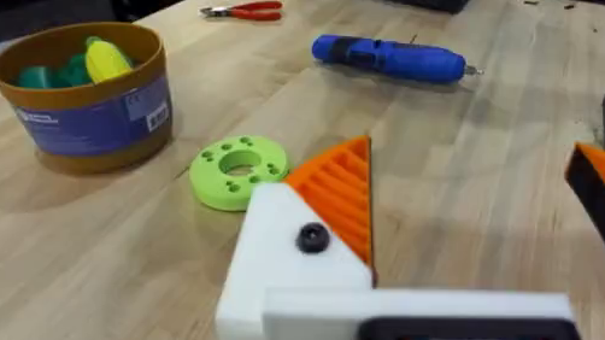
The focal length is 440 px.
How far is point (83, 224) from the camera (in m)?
0.363
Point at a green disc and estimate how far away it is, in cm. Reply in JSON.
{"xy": [244, 160], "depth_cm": 42.0}
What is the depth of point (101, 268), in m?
0.329
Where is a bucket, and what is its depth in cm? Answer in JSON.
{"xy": [99, 124], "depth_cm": 37.5}
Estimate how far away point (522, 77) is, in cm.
60.4
